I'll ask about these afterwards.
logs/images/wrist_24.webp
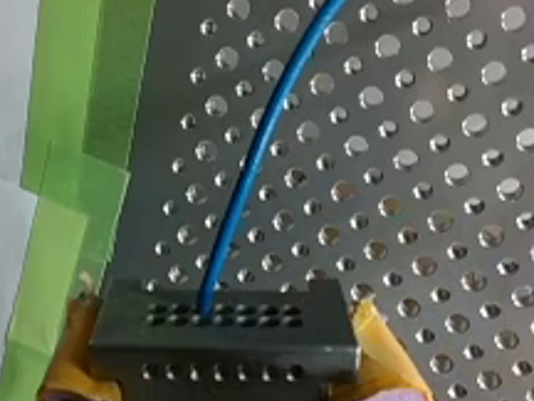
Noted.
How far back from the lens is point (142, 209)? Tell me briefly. The depth of point (142, 209) is 33.0 centimeters.
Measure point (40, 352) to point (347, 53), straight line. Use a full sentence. The segment joining point (40, 352) and point (347, 53) has a length of 20.9 centimeters.
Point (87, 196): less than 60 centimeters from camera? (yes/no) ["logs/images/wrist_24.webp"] Yes.
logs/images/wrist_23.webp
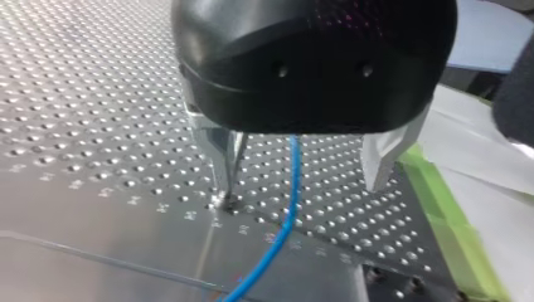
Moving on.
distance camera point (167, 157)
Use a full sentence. Relative to the camera, point (167, 157) sits at a depth of 32.1 centimeters.
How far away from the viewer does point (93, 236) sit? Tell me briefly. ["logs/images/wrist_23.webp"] The image puts point (93, 236) at a depth of 23.5 centimeters.
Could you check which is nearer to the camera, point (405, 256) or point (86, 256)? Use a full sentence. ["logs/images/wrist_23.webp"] From the camera's viewpoint, the closer of point (405, 256) and point (86, 256) is point (86, 256).
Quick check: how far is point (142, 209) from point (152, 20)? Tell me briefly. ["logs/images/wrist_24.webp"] The distance from point (142, 209) to point (152, 20) is 8.2 centimeters.
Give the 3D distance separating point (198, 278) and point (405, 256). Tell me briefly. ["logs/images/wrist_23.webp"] As the crow flies, point (198, 278) to point (405, 256) is 17.3 centimeters.
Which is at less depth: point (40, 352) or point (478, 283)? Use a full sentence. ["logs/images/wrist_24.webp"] Of point (40, 352) and point (478, 283), the shallower in depth is point (478, 283).
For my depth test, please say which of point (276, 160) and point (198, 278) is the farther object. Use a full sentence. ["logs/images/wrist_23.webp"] Depth comparison of point (276, 160) and point (198, 278): the farther is point (276, 160).
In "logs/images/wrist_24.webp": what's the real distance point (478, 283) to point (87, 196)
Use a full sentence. In the real scene, point (478, 283) and point (87, 196) are separated by 17.3 centimeters, point to point.
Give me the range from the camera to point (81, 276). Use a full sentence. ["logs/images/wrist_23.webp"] The estimated depth of point (81, 276) from the camera is 21.2 centimeters.
